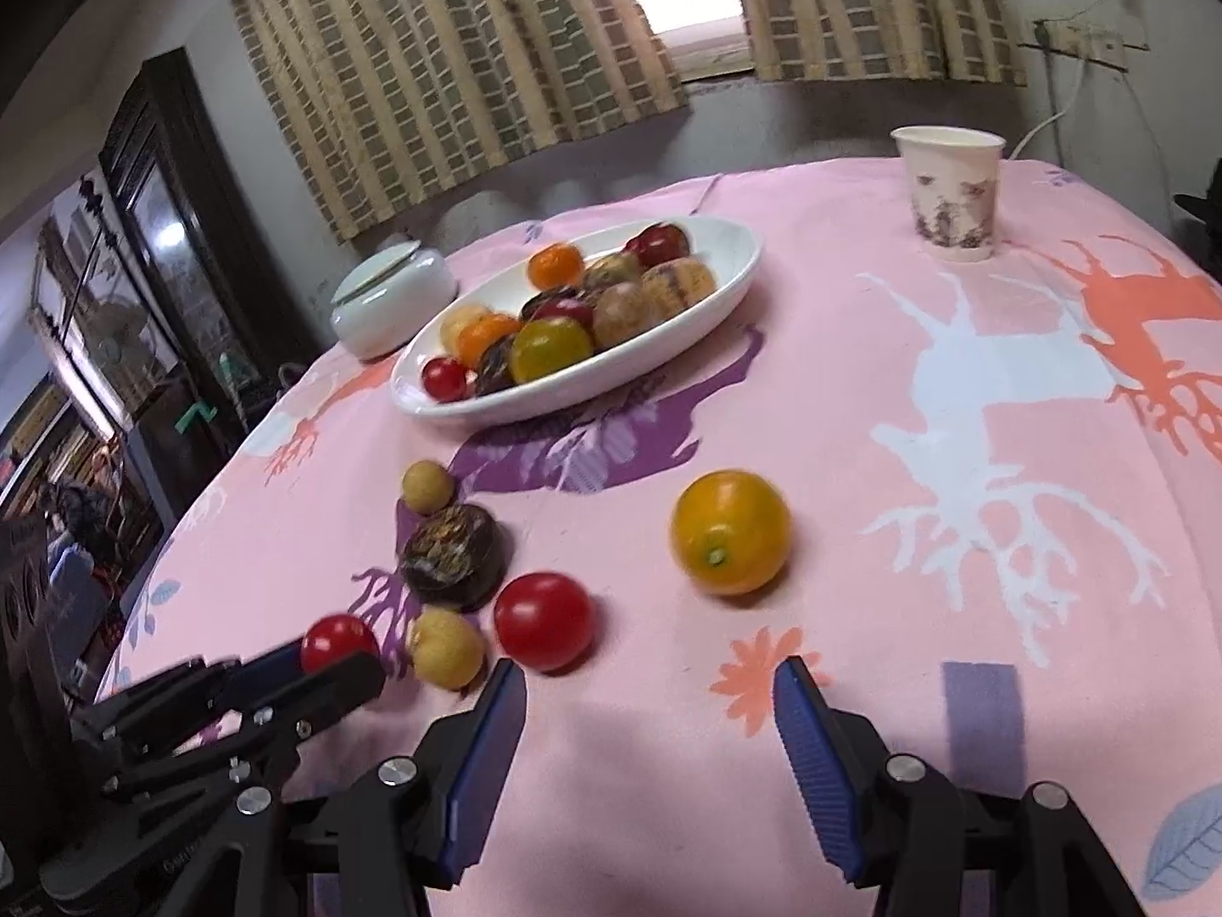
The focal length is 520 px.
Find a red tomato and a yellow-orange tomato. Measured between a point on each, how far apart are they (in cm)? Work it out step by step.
Red tomato: pixel (544, 612), depth ~ 15.4 cm
Yellow-orange tomato: pixel (733, 523), depth ~ 14.3 cm
Difference across the image ~ 6.1 cm
Depth difference = 15.4 - 14.3 = 1.1 cm
Straight-line distance = sqrt(difference across the image**2 + depth difference**2) = sqrt(6.1**2 + 1.1**2) = 6.2 cm
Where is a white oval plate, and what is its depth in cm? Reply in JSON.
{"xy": [723, 244], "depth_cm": 31.1}
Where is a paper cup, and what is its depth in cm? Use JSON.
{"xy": [954, 164], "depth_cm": 20.5}
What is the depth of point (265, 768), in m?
0.101
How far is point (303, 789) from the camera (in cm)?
15.9
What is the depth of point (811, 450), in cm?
19.3
